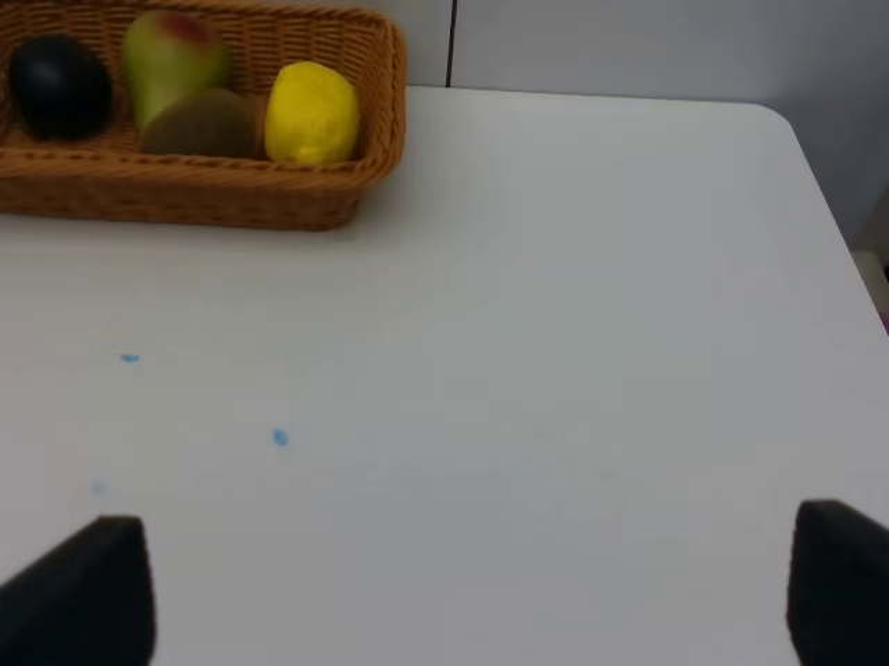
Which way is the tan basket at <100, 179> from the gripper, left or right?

left

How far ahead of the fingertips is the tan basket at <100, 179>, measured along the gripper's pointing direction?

about 0.374 m

